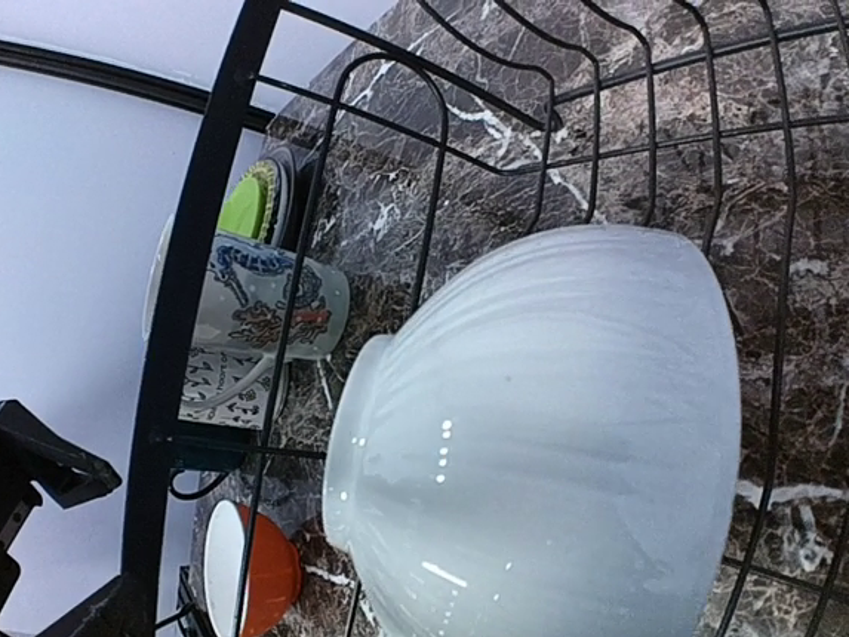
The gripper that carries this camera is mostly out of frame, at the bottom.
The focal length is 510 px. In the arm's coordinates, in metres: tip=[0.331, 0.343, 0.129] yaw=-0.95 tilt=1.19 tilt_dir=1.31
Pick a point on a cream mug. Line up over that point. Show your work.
Cream mug: pixel (248, 282)
Where the gripper would land: (643, 561)
Offset right in the image ≈ -0.197 m
Offset up in the image ≈ 0.175 m
Image right, in the arm's axes = (cos(yaw), sin(yaw)) = (cos(-0.95), sin(-0.95)) = (0.582, -0.813)
Image up, in the arm's axes = (-sin(yaw), cos(yaw)) = (0.813, 0.582)
Move = offset right × image right + offset up × image up = -0.197 × (0.582, -0.813) + 0.175 × (0.813, 0.582) = (0.028, 0.262) m
Goal = tip + move = (0.331, 0.343) + (0.028, 0.262) = (0.359, 0.605) m
Length of the move = √(0.028² + 0.262²) = 0.263 m
Already lined up (within 0.02 m)? 0.263 ≥ 0.02, so no
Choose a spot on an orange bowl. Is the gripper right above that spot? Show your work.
Orange bowl: pixel (274, 581)
Where the gripper would land: (643, 561)
Offset right in the image ≈ -0.262 m
Offset up in the image ≈ -0.019 m
Image right, in the arm's axes = (cos(yaw), sin(yaw)) = (cos(-0.95), sin(-0.95)) = (0.582, -0.813)
Image up, in the arm's axes = (-sin(yaw), cos(yaw)) = (0.813, 0.582)
Move = offset right × image right + offset up × image up = -0.262 × (0.582, -0.813) + (-0.019) × (0.813, 0.582) = (-0.168, 0.202) m
Goal = tip + move = (0.331, 0.343) + (-0.168, 0.202) = (0.163, 0.545) m
Length of the move = √((-0.168)² + 0.202²) = 0.263 m
Lined up (within 0.02 m)? 0.263 ≥ 0.02, so no
